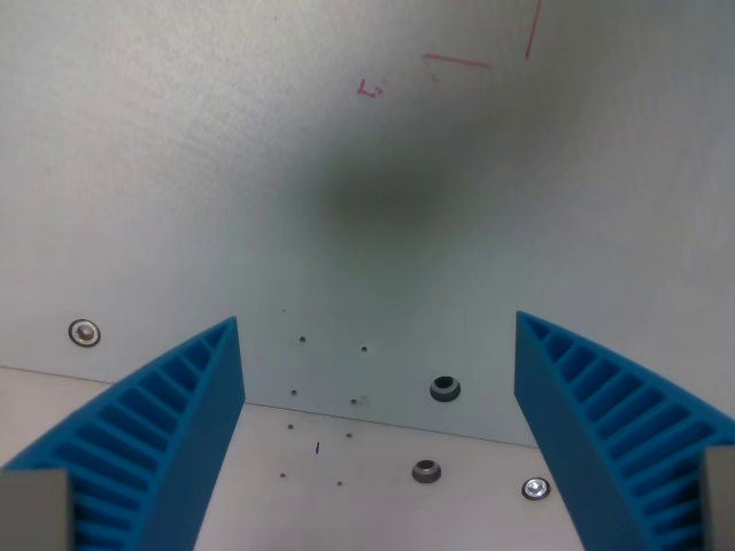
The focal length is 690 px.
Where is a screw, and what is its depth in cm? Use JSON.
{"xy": [84, 333], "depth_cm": 30.8}
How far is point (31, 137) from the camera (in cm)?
27.2
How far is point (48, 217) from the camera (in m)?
0.286
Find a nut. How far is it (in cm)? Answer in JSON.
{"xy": [427, 471], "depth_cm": 34.2}
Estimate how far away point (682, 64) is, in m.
0.263
